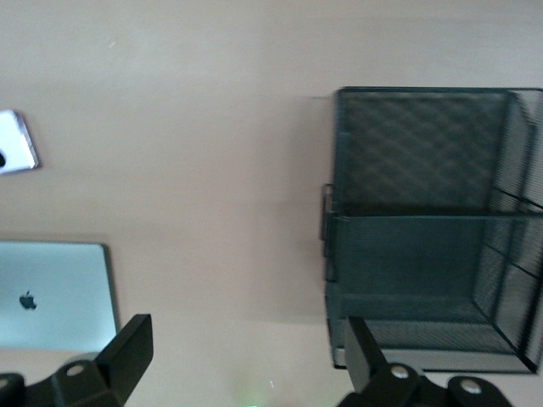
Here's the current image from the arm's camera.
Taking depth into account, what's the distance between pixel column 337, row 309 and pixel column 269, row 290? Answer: About 6.6 in
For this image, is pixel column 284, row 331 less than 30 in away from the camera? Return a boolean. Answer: True
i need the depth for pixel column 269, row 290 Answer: About 21.7 in
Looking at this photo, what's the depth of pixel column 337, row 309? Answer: About 16.0 in
